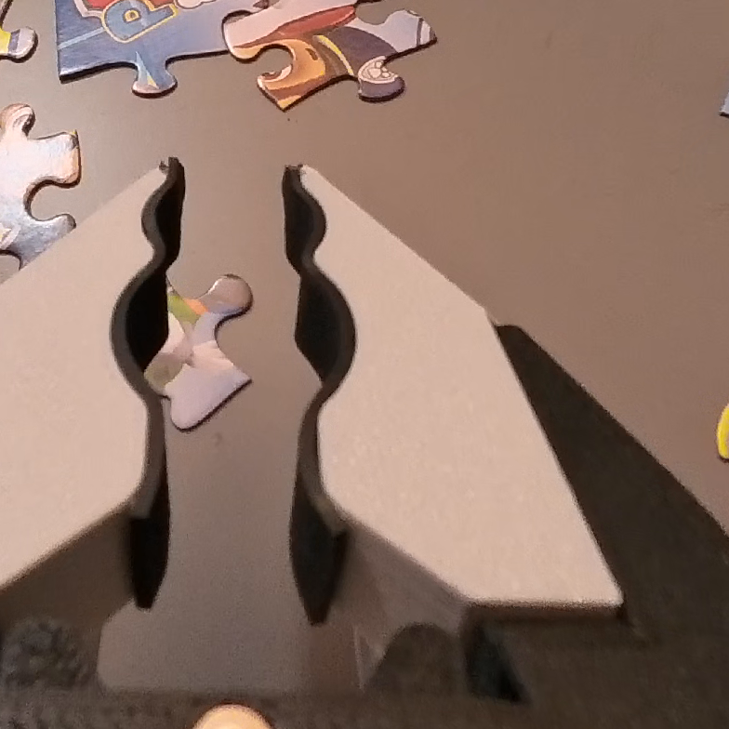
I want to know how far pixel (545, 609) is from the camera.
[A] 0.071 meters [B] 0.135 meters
A
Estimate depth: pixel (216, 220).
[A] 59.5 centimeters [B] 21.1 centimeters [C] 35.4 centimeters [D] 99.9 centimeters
B
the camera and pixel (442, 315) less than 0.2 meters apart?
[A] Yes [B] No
A
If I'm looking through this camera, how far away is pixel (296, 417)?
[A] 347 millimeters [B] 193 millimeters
B
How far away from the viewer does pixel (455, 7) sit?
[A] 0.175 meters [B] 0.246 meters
B
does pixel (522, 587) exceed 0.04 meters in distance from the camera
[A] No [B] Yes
B
